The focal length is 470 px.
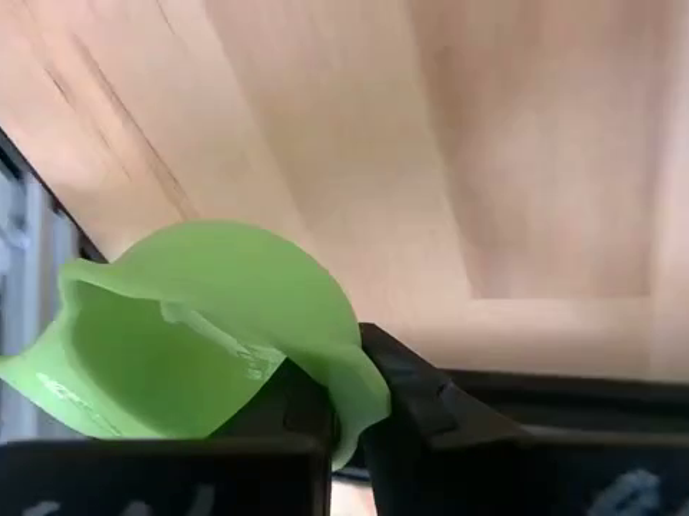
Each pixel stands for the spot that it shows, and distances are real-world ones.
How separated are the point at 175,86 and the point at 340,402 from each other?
9.7cm

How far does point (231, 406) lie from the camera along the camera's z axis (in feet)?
0.344

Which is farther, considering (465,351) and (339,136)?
(465,351)

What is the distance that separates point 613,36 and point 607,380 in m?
0.108

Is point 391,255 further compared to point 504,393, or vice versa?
point 504,393

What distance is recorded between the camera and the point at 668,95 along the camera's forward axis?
96 mm

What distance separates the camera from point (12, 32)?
0.128 m

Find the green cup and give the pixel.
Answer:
(205, 337)

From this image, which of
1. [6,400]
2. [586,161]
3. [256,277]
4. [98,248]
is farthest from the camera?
[98,248]

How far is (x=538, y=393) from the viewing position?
0.163 metres

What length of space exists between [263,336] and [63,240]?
0.472 ft

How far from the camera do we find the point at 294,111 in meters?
0.121

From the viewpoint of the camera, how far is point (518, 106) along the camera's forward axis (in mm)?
105

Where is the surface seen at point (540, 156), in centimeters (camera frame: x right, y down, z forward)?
(4.5, -2.3, 11.2)

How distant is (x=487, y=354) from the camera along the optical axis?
0.164 metres

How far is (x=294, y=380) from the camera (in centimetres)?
7.4

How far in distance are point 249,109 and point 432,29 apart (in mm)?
51

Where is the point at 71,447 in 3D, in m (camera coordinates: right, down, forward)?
(-0.020, 0.014, 0.032)
